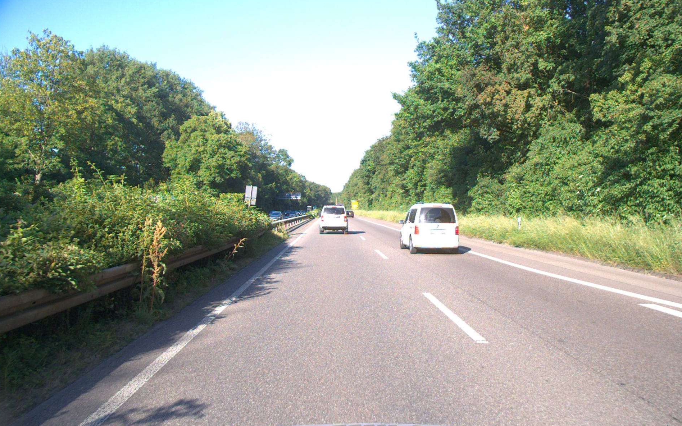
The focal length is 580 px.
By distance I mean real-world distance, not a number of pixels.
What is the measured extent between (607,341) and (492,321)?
157 centimetres

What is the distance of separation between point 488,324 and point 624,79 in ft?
58.1

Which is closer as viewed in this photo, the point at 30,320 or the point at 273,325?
the point at 30,320

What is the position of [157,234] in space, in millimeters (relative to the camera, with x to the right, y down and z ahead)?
(-2507, 281, 7955)

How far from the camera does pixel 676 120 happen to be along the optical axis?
2124cm

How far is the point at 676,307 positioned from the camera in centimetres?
935

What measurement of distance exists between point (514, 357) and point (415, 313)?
2.46 metres

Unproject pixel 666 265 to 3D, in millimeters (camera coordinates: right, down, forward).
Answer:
(8298, 1289, 14741)

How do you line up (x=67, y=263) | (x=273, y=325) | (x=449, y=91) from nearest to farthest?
(x=67, y=263) → (x=273, y=325) → (x=449, y=91)

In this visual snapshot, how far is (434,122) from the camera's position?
1645 inches

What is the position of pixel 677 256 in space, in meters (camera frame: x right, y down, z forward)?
(8.45, 1.04, 14.54)

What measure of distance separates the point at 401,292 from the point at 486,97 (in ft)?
84.4

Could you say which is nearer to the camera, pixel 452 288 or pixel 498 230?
pixel 452 288

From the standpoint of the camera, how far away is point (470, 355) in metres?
6.22

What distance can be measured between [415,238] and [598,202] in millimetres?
9303

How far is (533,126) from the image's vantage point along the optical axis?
35560 millimetres

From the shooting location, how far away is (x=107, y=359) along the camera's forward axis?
19.4 ft

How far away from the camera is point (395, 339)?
22.4 feet

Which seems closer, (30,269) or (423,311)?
(30,269)

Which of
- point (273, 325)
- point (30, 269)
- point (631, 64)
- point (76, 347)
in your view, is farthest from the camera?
point (631, 64)

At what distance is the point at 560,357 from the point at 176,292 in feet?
20.4

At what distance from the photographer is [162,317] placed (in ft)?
26.1

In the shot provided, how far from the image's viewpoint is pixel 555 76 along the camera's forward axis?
108 feet
